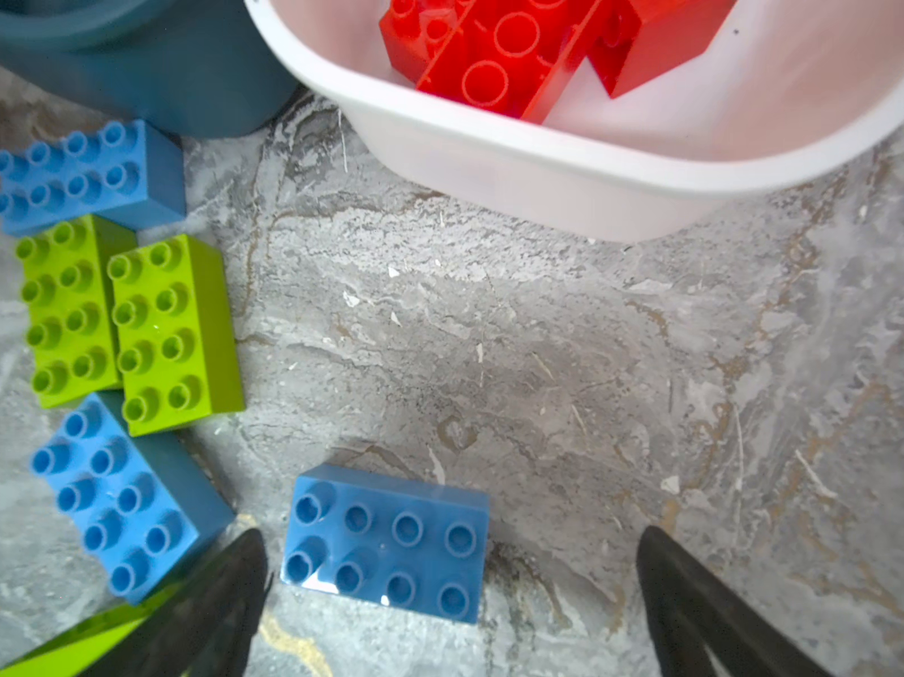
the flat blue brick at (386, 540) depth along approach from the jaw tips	17 millimeters
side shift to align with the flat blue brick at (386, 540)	left: 18 millimeters
